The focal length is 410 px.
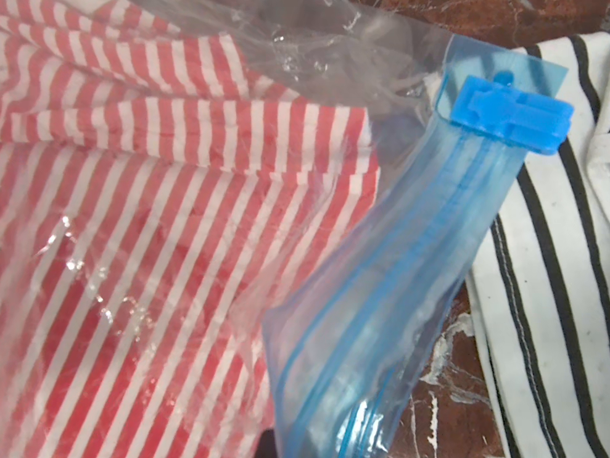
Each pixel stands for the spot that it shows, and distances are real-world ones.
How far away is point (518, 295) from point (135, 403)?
0.515 ft

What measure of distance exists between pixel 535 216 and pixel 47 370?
0.199 metres

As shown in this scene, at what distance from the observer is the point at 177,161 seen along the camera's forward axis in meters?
0.160

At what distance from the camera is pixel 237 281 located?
0.162 meters

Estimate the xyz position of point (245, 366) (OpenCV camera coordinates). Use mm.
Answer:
(-24, 50, 161)

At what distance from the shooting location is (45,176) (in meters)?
0.152

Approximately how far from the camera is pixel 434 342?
0.190m

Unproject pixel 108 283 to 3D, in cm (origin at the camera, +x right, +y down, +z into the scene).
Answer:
(-7.5, 1.9, 15.5)

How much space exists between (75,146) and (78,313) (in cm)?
6.0

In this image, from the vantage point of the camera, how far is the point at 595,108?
17.9 centimetres

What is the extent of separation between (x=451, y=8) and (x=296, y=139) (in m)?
0.114

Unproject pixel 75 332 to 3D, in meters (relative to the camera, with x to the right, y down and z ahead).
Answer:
(-0.087, 0.036, 0.152)

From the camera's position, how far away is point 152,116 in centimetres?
15.4

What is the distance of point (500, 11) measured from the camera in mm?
211

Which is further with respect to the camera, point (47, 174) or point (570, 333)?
point (570, 333)

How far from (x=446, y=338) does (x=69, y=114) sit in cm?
18.0

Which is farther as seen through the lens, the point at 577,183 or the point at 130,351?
the point at 577,183

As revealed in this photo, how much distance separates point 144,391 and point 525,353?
0.153m

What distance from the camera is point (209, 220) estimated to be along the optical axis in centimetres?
16.1

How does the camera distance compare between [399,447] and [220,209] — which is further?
[399,447]

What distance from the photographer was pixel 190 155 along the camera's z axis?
0.160m
